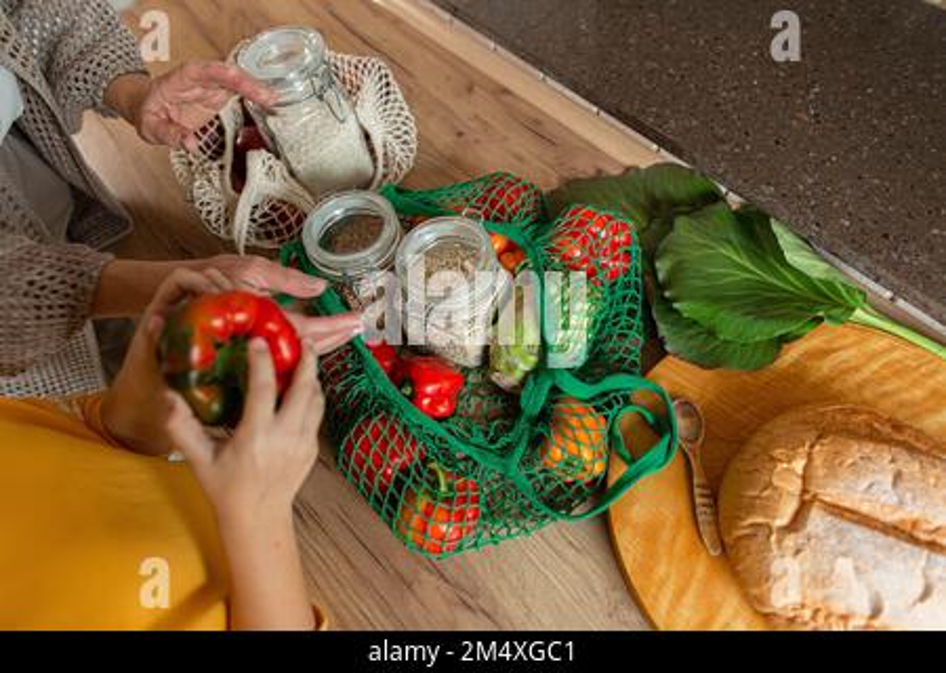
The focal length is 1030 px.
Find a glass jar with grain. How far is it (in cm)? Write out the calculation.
Location: (307, 112)
Edges: (270, 30), (345, 188)
Apparent size = √((345 − 270)² + (188 − 30)²) = 175 px
Physical size ≈ 17.8 cm
Depth = focal length × physical size ÷ apparent size = 1030 × 17.8 ÷ 175 = 104.8 cm
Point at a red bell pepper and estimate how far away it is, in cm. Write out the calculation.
Location: (223, 352)
Edges: (171, 385), (282, 312)
Apparent size = √((282 − 171)² + (385 − 312)²) = 133 px
Physical size ≈ 9.7 cm
Depth = focal length × physical size ÷ apparent size = 1030 × 9.7 ÷ 133 = 75.1 cm
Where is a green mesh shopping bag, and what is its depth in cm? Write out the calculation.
Location: (488, 421)
Edges: (408, 543), (614, 215)
Apparent size = √((614 − 408)² + (543 − 215)²) = 387 px
Physical size ≈ 36.7 cm
Depth = focal length × physical size ÷ apparent size = 1030 × 36.7 ÷ 387 = 97.7 cm
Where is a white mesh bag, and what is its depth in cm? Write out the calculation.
Location: (272, 177)
Edges: (196, 209), (406, 104)
Apparent size = √((406 − 196)² + (209 − 104)²) = 235 px
Physical size ≈ 25.0 cm
Depth = focal length × physical size ÷ apparent size = 1030 × 25.0 ÷ 235 = 109.6 cm
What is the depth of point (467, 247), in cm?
95.5
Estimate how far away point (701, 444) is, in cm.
101.9
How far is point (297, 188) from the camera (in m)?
1.06
